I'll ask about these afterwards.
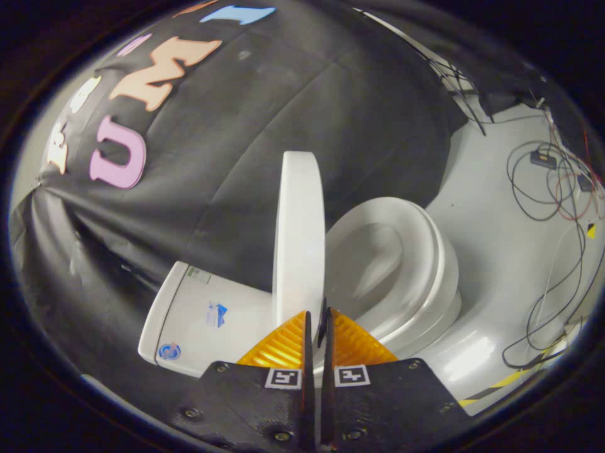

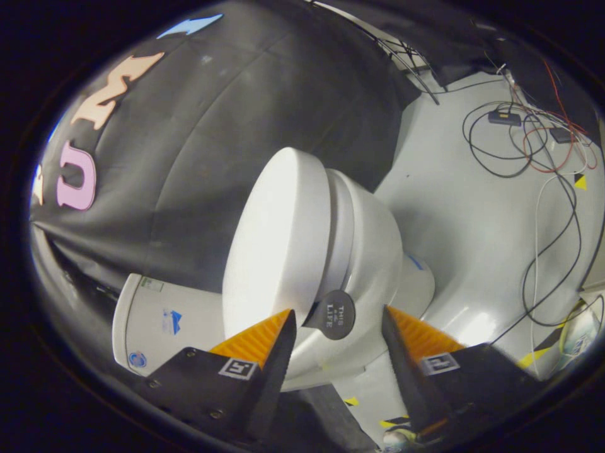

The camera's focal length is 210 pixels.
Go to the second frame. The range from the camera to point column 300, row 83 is 523 millimeters.
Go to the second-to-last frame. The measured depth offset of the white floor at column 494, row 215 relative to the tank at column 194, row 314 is 71 millimeters.
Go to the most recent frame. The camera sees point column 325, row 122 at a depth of 622 millimeters.
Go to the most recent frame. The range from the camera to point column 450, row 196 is 503 millimeters.
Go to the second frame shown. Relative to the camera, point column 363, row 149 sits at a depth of 713 millimeters.
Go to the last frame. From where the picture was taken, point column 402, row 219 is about 647 millimeters away.
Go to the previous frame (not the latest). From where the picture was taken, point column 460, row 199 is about 646 millimeters away.
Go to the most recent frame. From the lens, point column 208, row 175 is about 630 millimeters away.
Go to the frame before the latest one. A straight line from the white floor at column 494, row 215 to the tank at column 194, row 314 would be 964 millimeters long.
